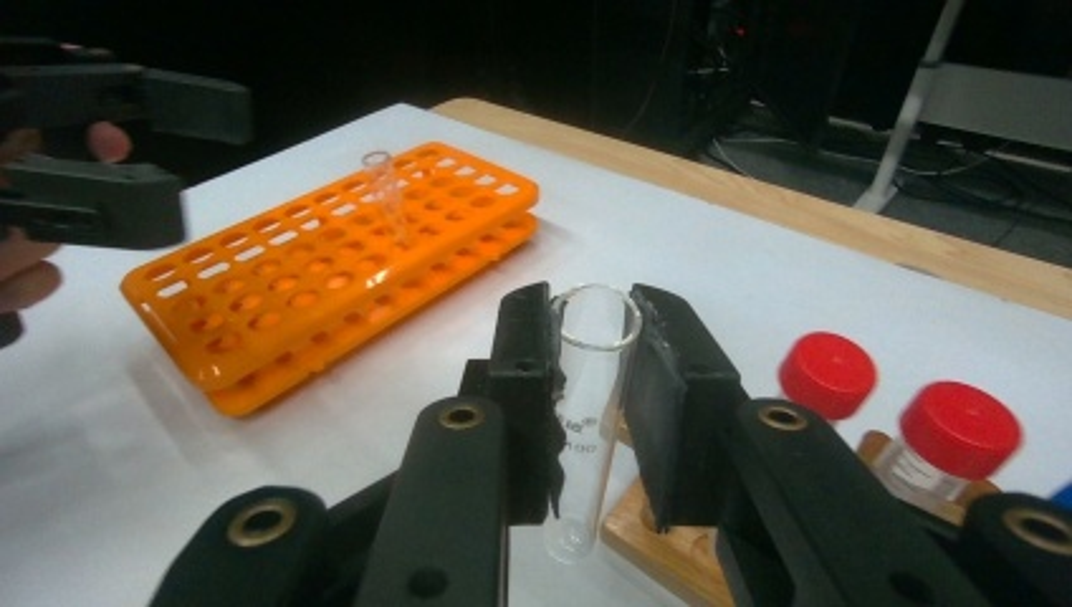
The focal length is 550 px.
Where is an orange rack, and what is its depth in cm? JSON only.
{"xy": [284, 289], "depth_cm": 30.8}
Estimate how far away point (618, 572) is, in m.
0.227
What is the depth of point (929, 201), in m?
1.547
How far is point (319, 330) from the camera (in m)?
0.294
